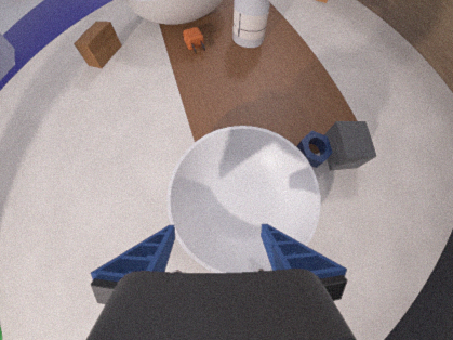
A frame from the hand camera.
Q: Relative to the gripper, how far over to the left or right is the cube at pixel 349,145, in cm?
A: 12.7 cm to the right, roughly.
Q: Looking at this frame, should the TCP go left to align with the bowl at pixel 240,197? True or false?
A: False.
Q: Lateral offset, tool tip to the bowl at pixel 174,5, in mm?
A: From here, 55 mm to the left.
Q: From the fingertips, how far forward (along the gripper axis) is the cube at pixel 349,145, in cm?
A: I'd say 3.7 cm.
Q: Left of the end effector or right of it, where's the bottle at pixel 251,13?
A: From what I can see, right.
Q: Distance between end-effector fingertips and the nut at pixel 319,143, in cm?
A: 14.6 cm from the fingertips.
